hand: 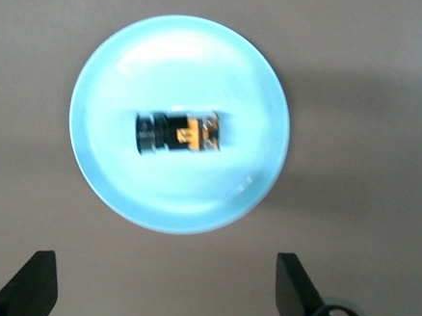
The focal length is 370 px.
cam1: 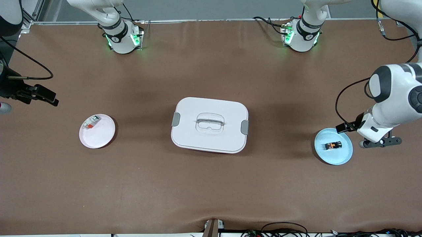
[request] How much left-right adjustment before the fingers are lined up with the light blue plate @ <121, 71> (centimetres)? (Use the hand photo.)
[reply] left by 4.9
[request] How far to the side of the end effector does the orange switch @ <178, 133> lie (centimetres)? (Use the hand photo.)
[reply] right by 0.1
